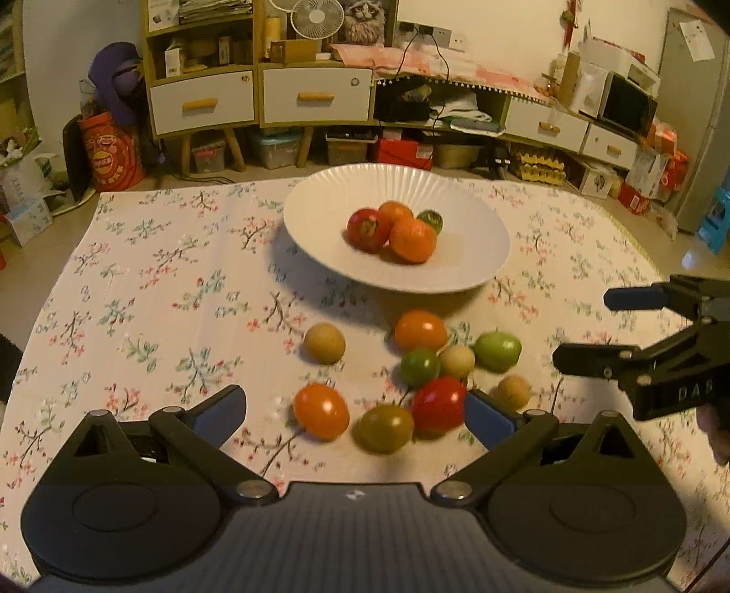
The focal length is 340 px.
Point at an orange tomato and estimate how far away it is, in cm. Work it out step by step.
Position in the image: (320, 410)
Edge pixels: (300, 389), (342, 433)
Span in the image = √((342 − 300)² + (433 − 389)²) = 61 px
Physical span ≈ 3.6 cm
Distance from the camera = focal length × physical span ÷ span in the image = 340 × 3.6 ÷ 61 = 20.1 cm
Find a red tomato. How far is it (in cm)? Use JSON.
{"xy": [367, 230], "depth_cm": 28.6}
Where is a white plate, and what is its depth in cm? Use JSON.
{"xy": [320, 237], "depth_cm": 28.7}
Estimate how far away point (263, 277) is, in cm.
28.7
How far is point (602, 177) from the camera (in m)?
1.290
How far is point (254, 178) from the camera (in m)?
1.113
